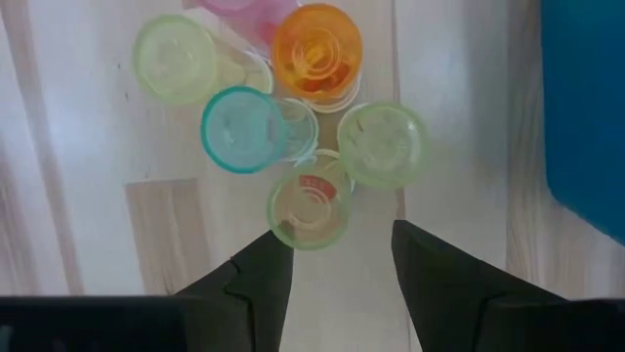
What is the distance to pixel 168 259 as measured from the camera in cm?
15.7

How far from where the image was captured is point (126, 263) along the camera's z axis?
159 millimetres

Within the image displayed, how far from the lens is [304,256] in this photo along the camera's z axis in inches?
5.93

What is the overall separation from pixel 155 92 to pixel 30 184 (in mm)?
127

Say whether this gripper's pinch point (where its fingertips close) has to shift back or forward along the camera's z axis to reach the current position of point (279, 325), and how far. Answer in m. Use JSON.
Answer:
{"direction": "back", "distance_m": 0.023}

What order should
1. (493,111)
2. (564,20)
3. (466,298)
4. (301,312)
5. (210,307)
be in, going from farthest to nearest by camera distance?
(301,312) → (493,111) → (564,20) → (466,298) → (210,307)

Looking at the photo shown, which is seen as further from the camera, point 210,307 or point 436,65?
point 436,65

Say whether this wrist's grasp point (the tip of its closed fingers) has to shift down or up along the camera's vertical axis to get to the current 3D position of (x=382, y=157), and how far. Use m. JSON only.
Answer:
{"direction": "up", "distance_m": 0.024}

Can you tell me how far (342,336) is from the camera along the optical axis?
156 mm

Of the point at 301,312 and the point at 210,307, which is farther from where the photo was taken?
the point at 301,312

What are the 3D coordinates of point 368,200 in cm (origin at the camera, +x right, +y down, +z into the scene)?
(2.4, 1.0, 14.3)

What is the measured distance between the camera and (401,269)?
0.098m

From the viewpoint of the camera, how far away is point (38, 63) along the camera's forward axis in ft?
0.478

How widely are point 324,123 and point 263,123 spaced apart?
6.3cm

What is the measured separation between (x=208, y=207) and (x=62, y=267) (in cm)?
8.7

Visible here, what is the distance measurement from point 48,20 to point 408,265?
0.600 feet

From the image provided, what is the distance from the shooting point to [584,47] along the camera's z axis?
0.099 m

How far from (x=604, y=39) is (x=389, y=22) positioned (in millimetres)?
70

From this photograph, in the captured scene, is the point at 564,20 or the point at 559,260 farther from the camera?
the point at 559,260

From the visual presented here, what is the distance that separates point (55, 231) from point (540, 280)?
9.23 inches

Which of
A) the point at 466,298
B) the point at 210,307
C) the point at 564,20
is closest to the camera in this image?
the point at 210,307

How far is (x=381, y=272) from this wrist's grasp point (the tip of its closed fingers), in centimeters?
5.1

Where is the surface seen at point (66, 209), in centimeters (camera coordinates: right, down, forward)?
(-12.3, 1.6, 15.7)

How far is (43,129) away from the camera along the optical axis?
151 millimetres

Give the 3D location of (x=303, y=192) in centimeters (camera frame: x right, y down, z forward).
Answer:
(-0.3, 0.4, 8.3)

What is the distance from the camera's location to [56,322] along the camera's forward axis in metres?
0.036

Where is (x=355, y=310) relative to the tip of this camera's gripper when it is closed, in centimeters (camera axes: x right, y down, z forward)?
(0.9, 4.5, 4.4)
